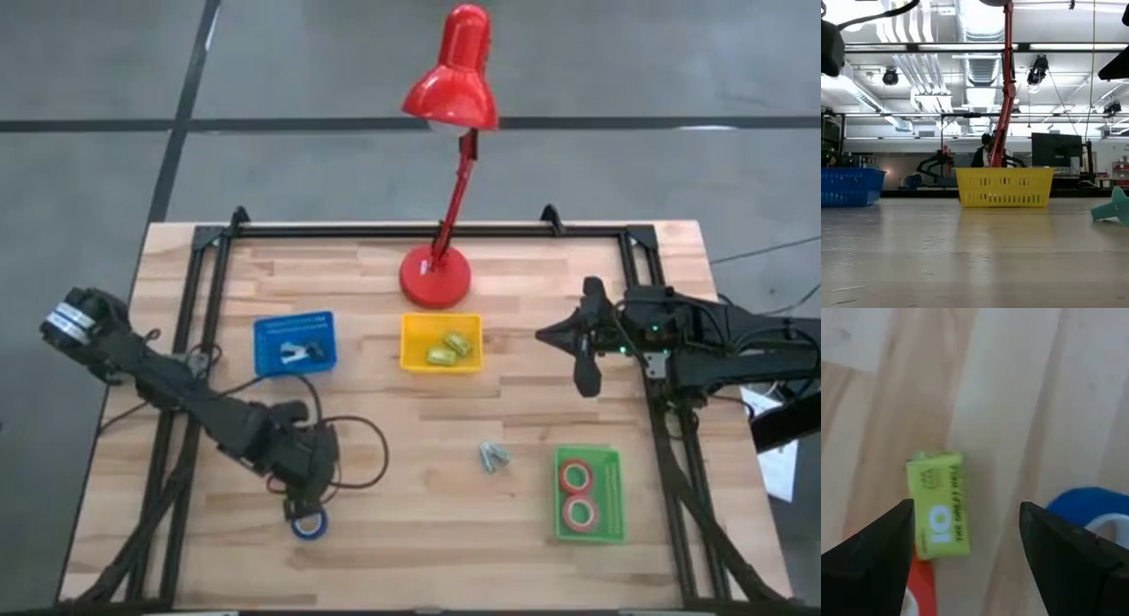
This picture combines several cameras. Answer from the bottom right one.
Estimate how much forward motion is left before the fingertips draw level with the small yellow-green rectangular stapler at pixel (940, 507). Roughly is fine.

29 mm

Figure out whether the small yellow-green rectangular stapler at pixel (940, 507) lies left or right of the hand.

Left

